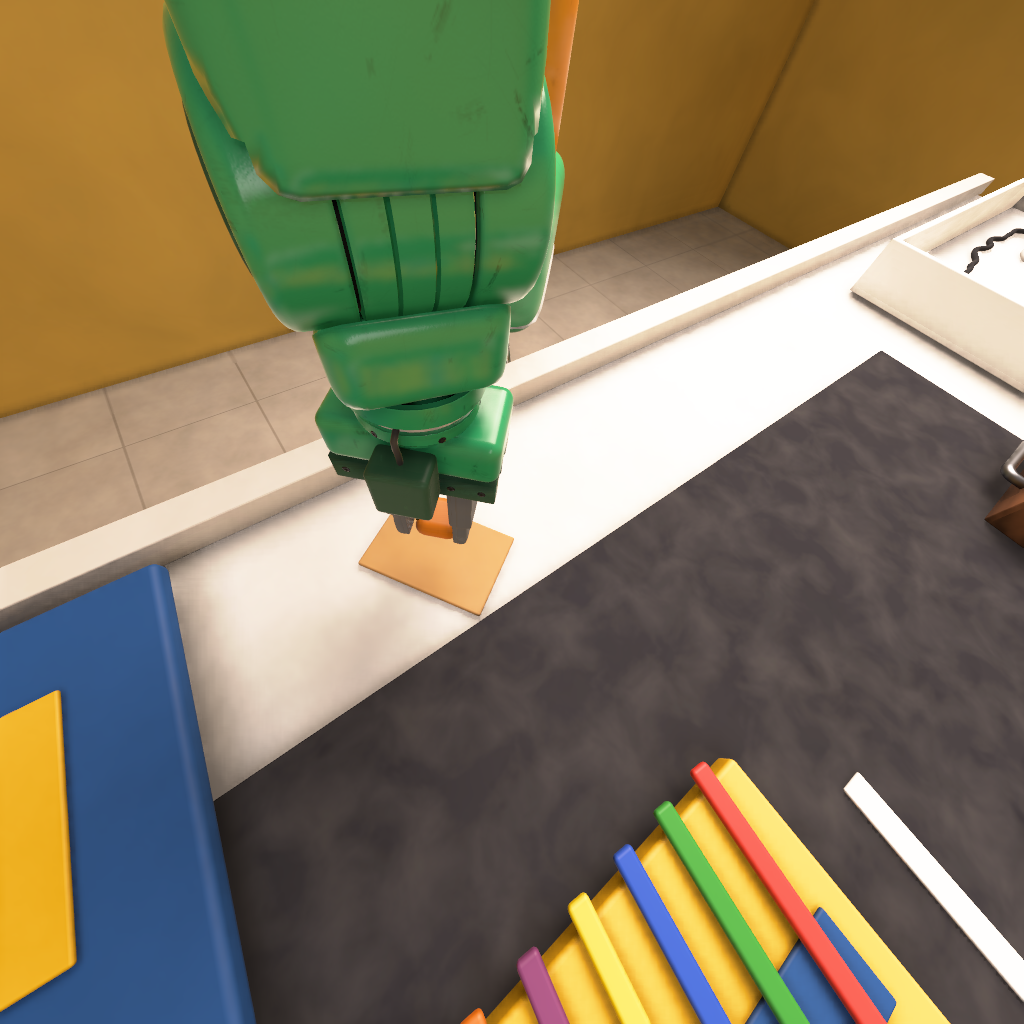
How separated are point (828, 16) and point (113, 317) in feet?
10.796

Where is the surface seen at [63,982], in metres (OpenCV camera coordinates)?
(-0.246, 0.258, 0.216)

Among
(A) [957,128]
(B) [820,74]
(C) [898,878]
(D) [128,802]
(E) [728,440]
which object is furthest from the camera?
(B) [820,74]

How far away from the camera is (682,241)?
7.513 ft

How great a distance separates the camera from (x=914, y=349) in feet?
2.212

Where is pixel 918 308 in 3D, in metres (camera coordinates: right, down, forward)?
(0.704, -0.352, 0.681)

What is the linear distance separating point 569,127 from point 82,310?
186.5 cm

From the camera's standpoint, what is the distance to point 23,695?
27.9cm

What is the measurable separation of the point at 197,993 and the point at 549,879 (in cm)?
20.5

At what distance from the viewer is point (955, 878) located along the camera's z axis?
0.295 metres

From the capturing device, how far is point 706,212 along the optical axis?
251.9 centimetres

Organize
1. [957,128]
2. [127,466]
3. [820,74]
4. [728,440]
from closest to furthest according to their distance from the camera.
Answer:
[728,440] < [127,466] < [957,128] < [820,74]

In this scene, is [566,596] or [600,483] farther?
[600,483]

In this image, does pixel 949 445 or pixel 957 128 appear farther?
pixel 957 128

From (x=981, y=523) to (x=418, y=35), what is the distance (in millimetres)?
713

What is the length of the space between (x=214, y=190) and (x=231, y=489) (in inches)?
13.47

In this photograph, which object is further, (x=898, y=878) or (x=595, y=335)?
(x=595, y=335)

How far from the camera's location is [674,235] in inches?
91.24

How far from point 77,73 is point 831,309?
5.515 feet

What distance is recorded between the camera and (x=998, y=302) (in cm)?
60.9

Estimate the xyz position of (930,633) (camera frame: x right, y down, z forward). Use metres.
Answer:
(0.419, 0.122, 0.394)

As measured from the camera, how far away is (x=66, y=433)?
124.0cm

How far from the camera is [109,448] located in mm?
1229
